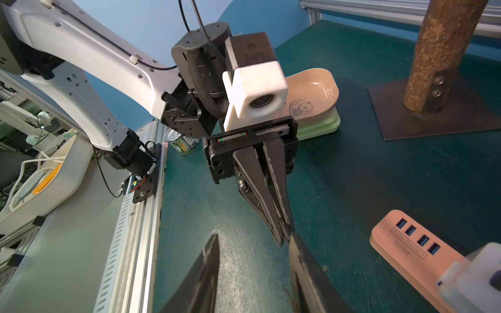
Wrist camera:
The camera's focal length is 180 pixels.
Prompt: How far ahead of the fingertips, along the approach axis, is the matte peach power strip at (420, 256) (inches)?
Response: 2.3 inches

Prompt: Gripper needs to go left or right to reach the matte peach power strip at (420, 256)?
Response: right

Prompt: What vertical offset, in the gripper frame, lies between the matte peach power strip at (420, 256) and the gripper's approach axis (inches)?
Response: 3.7 inches down

